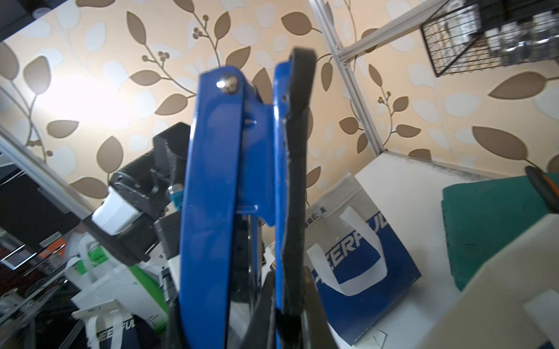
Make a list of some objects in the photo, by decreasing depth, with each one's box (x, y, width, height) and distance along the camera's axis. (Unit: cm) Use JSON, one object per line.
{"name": "blue and white bag", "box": [72, 300, 68, 49], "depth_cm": 59.8}
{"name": "blue and white bag", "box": [304, 174, 117, 171], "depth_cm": 35.2}
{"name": "clear glass jar", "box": [485, 28, 15, 30], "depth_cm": 25.1}
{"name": "clear glass jar", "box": [500, 22, 21, 44], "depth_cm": 24.5}

